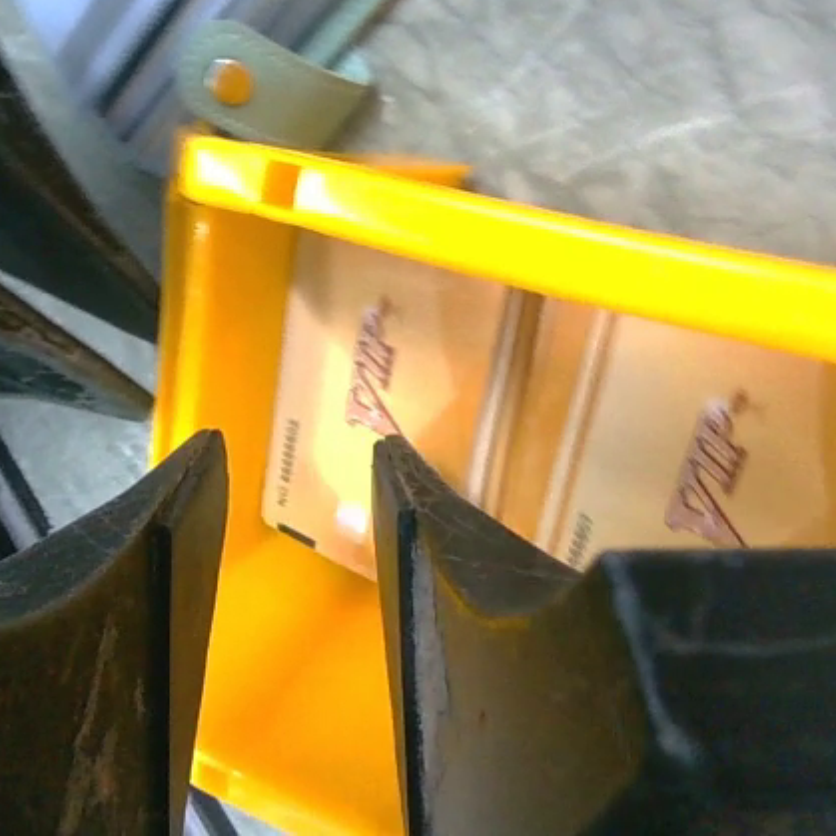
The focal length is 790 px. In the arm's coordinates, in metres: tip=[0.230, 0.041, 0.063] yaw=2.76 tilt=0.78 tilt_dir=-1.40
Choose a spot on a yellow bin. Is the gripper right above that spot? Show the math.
Yellow bin: at (294, 727)
Going straight down, the gripper lands at: (389, 390)
Gap right in the picture ≈ -0.001 m
Gap up in the picture ≈ -0.061 m
Picture right, in the arm's axes = (cos(yaw), sin(yaw)) = (cos(2.76), sin(2.76)) = (-0.928, 0.372)
Picture up, in the arm's axes = (-sin(yaw), cos(yaw)) = (-0.372, -0.928)
Move = gap right × picture right + gap up × picture up = -0.001 × (-0.928, 0.372) + (-0.061) × (-0.372, -0.928) = (0.024, 0.056) m
Goal = tip + move = (0.230, 0.041) + (0.024, 0.056) = (0.254, 0.097) m
Length of the move = √(0.024² + 0.056²) = 0.061 m
Lined up (within 0.02 m)? 0.061 ≥ 0.02, so no
